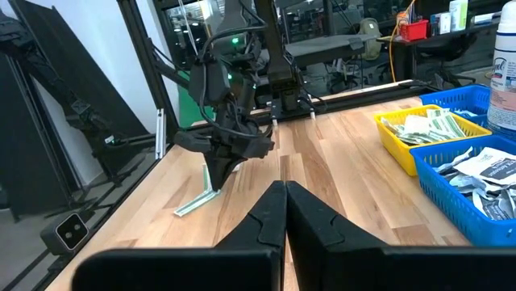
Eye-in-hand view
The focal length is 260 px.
Q: Is the blue bin seen at (488, 233) on the gripper's right or left side?
A: right
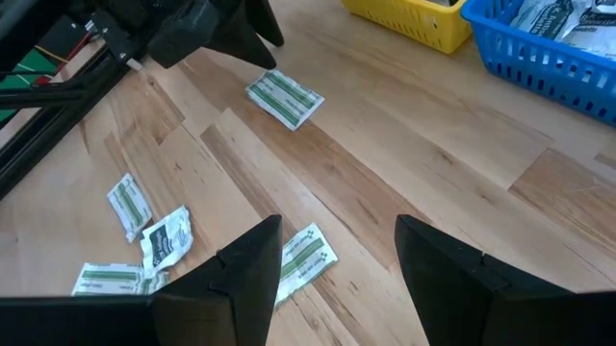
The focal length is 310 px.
Q: Is the pale green-and-white strip packet seen at (114, 278) on the gripper's right or left side?
A: left
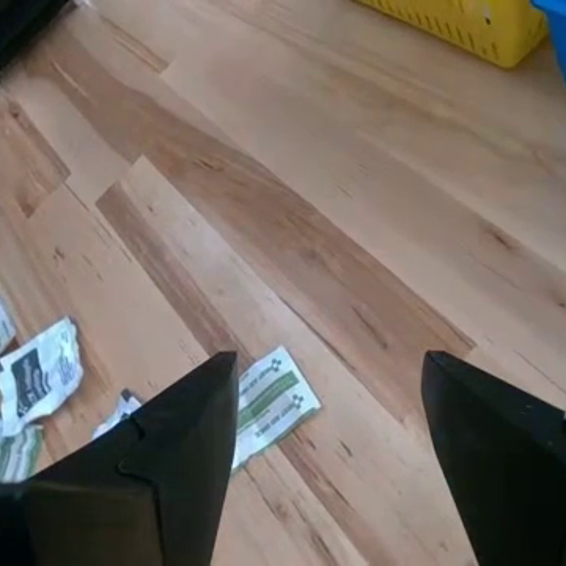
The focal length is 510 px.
Q: Is the white packet seen at (40, 374) on the gripper's right or left side?
A: left
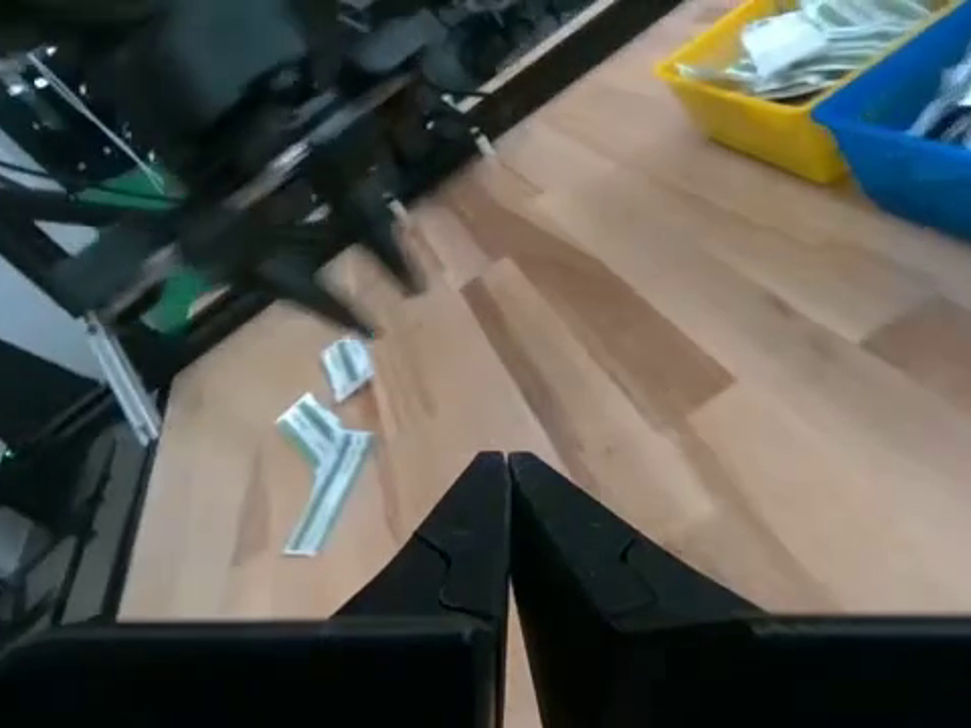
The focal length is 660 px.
Q: Is the yellow bin seen at (769, 130) on the gripper's right or left side?
A: right
